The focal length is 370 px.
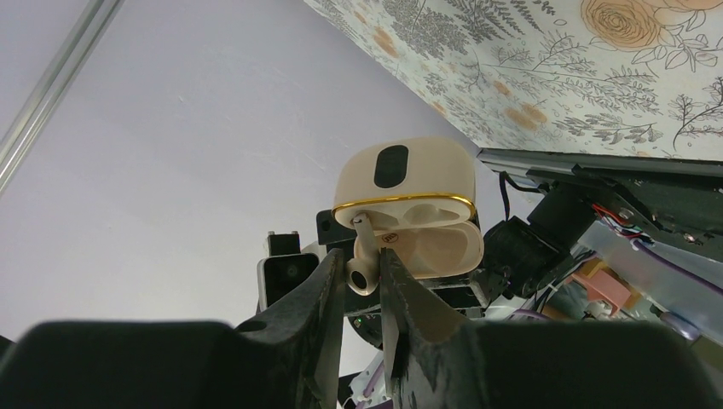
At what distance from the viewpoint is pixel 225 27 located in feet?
2.275

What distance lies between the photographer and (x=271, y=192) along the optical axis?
0.755 metres

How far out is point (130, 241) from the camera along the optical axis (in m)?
0.764

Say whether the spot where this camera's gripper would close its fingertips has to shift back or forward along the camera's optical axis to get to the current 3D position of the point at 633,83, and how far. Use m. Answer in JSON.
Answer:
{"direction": "forward", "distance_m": 0.064}

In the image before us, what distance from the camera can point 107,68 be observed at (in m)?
0.698

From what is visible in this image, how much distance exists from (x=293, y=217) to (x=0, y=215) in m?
0.592

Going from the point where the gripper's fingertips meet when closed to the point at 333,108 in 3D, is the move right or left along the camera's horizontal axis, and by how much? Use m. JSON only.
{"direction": "left", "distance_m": 0.061}

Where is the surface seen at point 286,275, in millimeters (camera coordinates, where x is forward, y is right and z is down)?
(262, -55, 48)

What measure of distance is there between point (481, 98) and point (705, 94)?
0.822ft

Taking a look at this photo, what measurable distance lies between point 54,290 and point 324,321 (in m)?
0.972

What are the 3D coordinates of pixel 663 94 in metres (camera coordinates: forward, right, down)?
(0.203, 0.166, -0.064)

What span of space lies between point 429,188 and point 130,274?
84.8cm

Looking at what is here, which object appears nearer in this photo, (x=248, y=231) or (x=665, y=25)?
(x=665, y=25)

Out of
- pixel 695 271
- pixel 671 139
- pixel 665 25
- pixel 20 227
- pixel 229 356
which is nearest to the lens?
pixel 229 356

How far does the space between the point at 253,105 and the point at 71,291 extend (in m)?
0.562

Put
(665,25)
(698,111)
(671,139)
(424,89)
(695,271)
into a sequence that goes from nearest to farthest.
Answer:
(665,25) < (698,111) < (671,139) < (695,271) < (424,89)

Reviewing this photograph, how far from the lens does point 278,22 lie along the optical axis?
0.695 meters

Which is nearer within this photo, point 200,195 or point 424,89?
point 424,89

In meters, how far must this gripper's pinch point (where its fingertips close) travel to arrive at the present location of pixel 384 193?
0.031

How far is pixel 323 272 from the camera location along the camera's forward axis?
0.112m

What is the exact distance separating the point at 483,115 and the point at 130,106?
0.660 meters

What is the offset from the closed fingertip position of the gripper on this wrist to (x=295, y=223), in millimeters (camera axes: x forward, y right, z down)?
(620, -144, 13)

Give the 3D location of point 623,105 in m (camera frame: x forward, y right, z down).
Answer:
(0.239, 0.169, -0.068)

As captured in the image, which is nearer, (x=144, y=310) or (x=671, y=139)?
(x=671, y=139)

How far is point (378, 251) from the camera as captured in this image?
0.460ft

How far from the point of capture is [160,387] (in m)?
0.030

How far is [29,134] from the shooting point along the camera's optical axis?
27.61 inches
